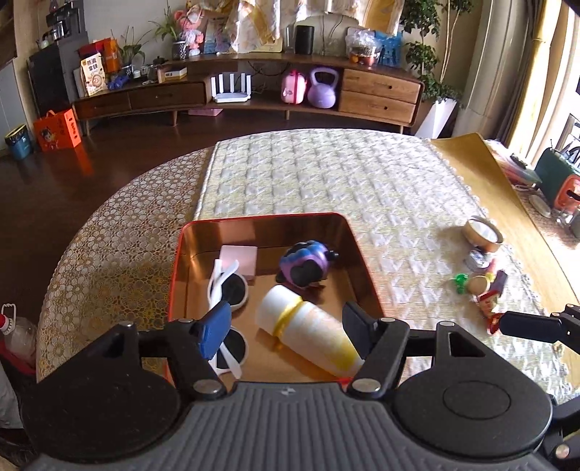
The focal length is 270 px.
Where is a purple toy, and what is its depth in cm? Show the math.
Pixel: (305, 263)
Edges: (294, 285), (318, 242)
Apparent span = sqrt((318 - 294)^2 + (285 - 242)^2) = 49 px
Real span: about 4.9 cm
Distance = focal length * real span / apparent span = 270 * 4.9 / 49 = 27.0 cm
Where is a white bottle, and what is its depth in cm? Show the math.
Pixel: (305, 328)
Edges: (298, 353), (325, 311)
Apparent span = sqrt((325 - 298)^2 + (353 - 311)^2) = 50 px
Real span: about 4.3 cm
Distance = focal length * real span / apparent span = 270 * 4.3 / 50 = 23.2 cm
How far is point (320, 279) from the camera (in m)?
0.264
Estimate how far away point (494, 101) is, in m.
1.194
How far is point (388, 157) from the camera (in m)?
0.526
